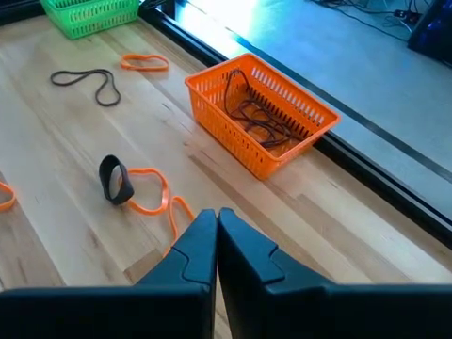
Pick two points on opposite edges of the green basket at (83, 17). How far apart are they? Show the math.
True size ≈ 13.8 cm
Edges: (50, 19), (135, 19)
Size in pixels = 135 − 50 = 85 px
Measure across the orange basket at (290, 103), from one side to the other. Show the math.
True size ≈ 11.7 cm
Edges: (221, 143), (285, 75)
Size in pixels = √((285 − 221)² + (143 − 75)²) = 93 px
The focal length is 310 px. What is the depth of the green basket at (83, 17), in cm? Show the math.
Distance = focal length × true size ÷ size in pixels = 310 × 13.8 ÷ 85 = 50.3 cm
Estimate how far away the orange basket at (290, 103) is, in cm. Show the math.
Distance = focal length × true size ÷ size in pixels = 310 × 11.7 ÷ 93 = 39.0 cm
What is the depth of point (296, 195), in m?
0.341
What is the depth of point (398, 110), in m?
1.810
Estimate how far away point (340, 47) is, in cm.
219.3
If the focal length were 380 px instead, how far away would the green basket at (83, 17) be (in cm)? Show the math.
Distance = focal length × true size ÷ size in pixels = 380 × 13.8 ÷ 85 = 61.7 cm
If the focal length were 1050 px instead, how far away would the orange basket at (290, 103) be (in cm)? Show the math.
Distance = focal length × true size ÷ size in pixels = 1050 × 11.7 ÷ 93 = 132.1 cm
